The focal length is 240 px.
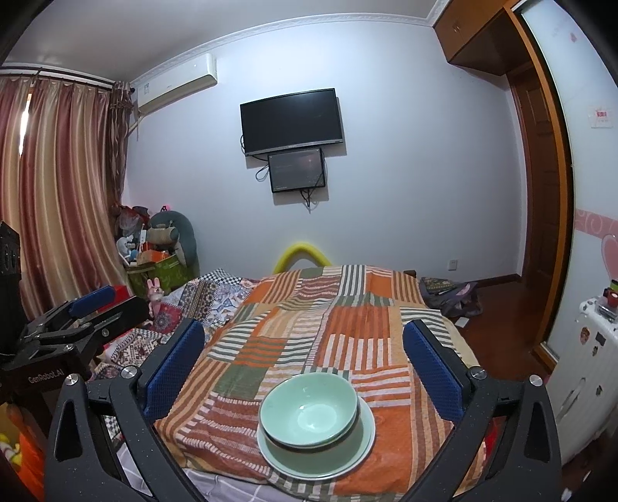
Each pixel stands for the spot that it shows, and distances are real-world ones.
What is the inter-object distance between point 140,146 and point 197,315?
1890mm

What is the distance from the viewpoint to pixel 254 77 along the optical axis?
4.985 ft

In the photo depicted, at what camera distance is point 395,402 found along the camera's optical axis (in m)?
0.349

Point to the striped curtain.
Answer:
(58, 185)

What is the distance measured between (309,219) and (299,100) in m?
0.914

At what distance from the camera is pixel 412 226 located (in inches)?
67.19

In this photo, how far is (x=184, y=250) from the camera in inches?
70.35

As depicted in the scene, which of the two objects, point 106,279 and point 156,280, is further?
point 106,279

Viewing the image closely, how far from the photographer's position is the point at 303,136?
5.119 ft

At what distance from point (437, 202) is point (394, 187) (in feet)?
1.236

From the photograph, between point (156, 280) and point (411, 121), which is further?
point (411, 121)

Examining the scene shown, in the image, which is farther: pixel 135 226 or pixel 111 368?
pixel 135 226

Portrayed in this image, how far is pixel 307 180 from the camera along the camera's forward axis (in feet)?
5.371

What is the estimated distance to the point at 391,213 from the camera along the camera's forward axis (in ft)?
5.579

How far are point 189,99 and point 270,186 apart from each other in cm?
116.6

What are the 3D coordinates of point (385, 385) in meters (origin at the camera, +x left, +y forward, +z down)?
(-0.157, 0.386, 0.244)

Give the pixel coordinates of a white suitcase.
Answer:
(579,370)

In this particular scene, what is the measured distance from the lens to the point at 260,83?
1.533 metres

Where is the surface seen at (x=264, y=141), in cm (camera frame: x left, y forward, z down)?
(27.7, 159.8, -84.8)
